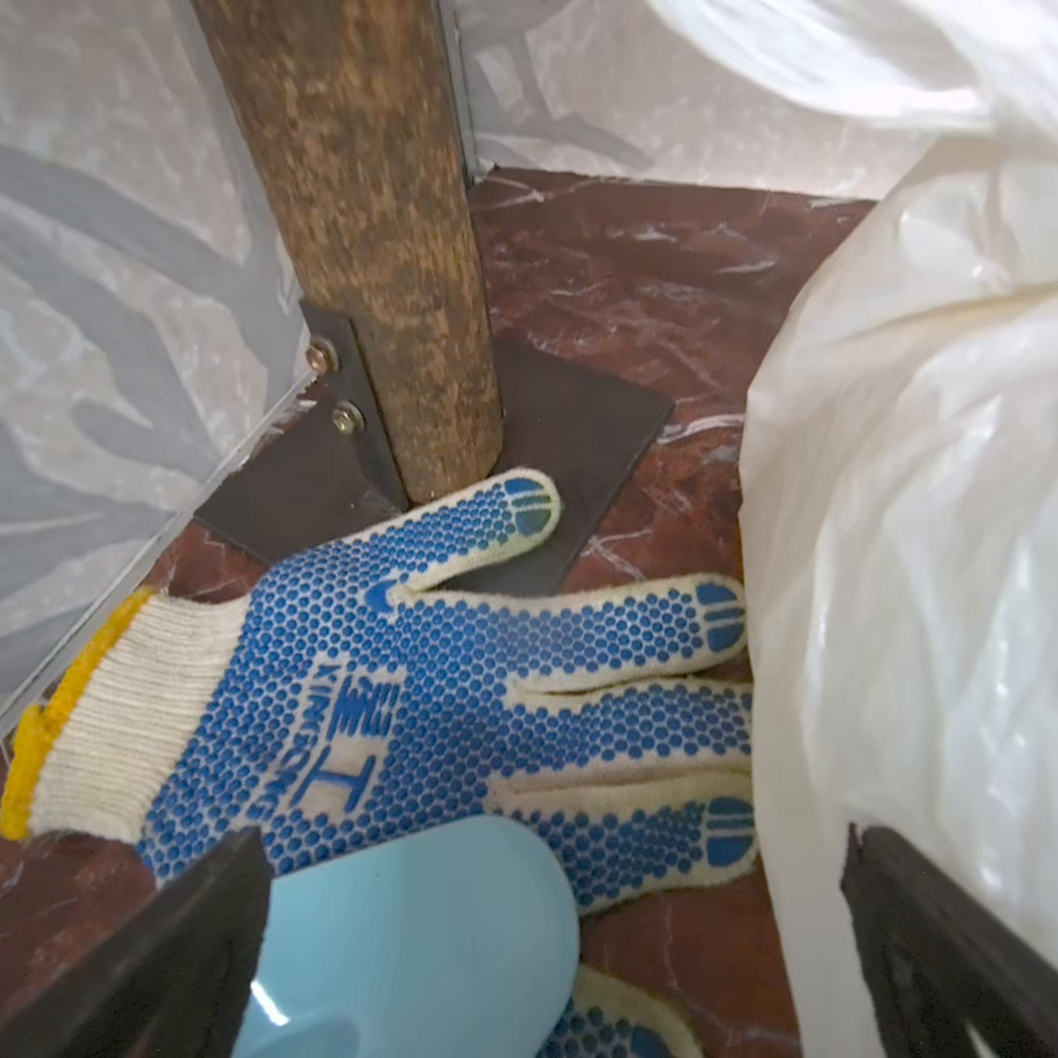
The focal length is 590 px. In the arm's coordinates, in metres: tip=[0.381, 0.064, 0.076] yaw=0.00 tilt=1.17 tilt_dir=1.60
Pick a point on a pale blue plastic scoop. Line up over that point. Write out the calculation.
Pale blue plastic scoop: at (421, 938)
Where the gripper would land: (568, 911)
Offset right in the image ≈ -0.034 m
Offset up in the image ≈ -0.003 m
Image right, in the arm's axes = (cos(yaw), sin(yaw)) = (cos(0.00), sin(0.00)) = (1.000, 0.000)
Image up, in the arm's axes = (-sin(yaw), cos(yaw)) = (0.000, 1.000)
Move = offset right * image right + offset up * image up = -0.034 * (1.000, 0.000) + (-0.003) * (0.000, 1.000) = (-0.034, -0.003) m
Target = tip + move = (0.381, 0.064) + (-0.034, -0.003) = (0.347, 0.061) m
Length of the move = sqrt((-0.034)^2 + (-0.003)^2) = 0.034 m
Lined up to begin with (within 0.02 m)? 0.034 >= 0.02, so no
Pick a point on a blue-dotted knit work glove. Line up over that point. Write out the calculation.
Blue-dotted knit work glove: at (339, 711)
Where the gripper would land: (568, 911)
Offset right in the image ≈ -0.070 m
Offset up in the image ≈ 0.054 m
Image right, in the arm's axes = (cos(yaw), sin(yaw)) = (cos(0.00), sin(0.00)) = (1.000, 0.000)
Image up, in the arm's axes = (-sin(yaw), cos(yaw)) = (0.000, 1.000)
Move = offset right * image right + offset up * image up = -0.070 * (1.000, 0.000) + 0.054 * (0.000, 1.000) = (-0.070, 0.054) m
Target = tip + move = (0.381, 0.064) + (-0.070, 0.054) = (0.311, 0.118) m
Length of the move = sqrt((-0.070)^2 + 0.054^2) = 0.088 m
Lined up to begin with (within 0.02 m)? 0.088 >= 0.02, so no
